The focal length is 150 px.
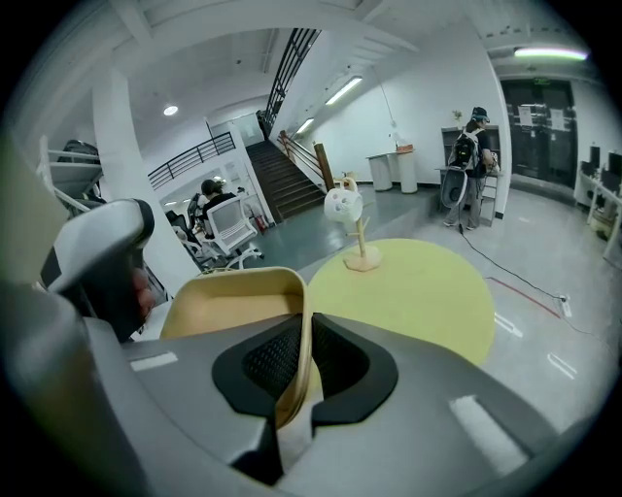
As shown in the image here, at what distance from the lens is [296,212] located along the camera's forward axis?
3.156 meters

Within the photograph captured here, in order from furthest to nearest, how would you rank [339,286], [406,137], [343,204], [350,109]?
[350,109] → [406,137] → [339,286] → [343,204]

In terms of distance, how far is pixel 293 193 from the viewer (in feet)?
11.101

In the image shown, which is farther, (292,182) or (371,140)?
(292,182)

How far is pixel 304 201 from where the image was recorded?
3.260 meters

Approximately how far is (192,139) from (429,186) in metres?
8.209

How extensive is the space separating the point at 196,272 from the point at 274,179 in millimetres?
3296

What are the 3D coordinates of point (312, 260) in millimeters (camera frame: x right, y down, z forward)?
(13, 172, 1449)

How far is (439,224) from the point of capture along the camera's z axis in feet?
5.485

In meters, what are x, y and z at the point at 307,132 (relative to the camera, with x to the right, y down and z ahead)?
(-0.135, -4.268, 4.824)

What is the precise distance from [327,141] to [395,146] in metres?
2.535

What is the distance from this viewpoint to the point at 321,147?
271.3 cm

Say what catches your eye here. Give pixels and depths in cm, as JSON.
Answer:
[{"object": "table", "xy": [408, 292], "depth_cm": 38.2}]

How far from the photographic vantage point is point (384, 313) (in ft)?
1.188

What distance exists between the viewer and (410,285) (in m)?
0.398

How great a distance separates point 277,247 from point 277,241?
19.1 cm

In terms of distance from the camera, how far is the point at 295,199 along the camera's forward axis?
328.8cm

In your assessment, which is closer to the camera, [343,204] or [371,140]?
[343,204]
